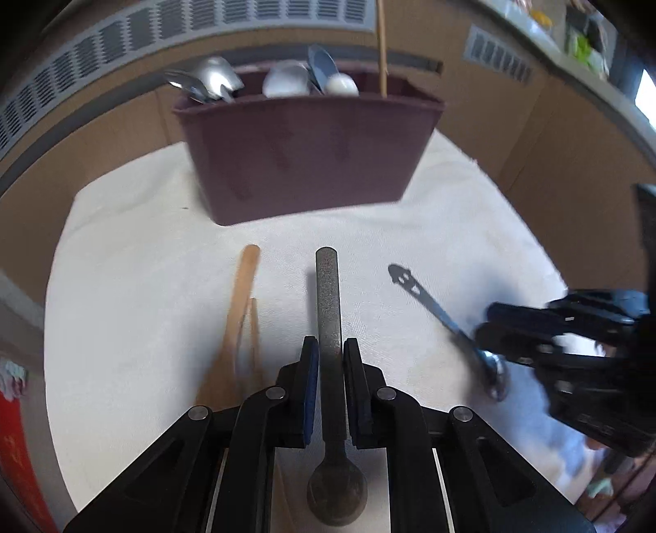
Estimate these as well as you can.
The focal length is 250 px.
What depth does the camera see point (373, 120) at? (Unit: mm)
138 mm.
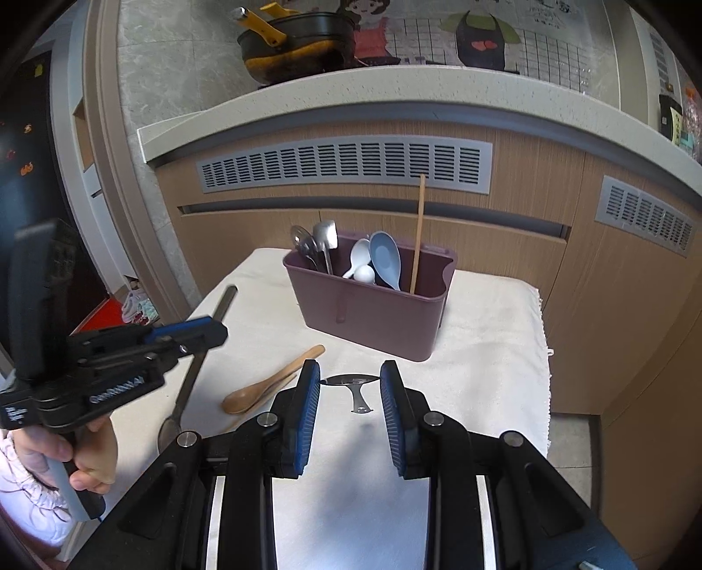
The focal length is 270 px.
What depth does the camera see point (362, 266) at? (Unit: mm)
268 mm.
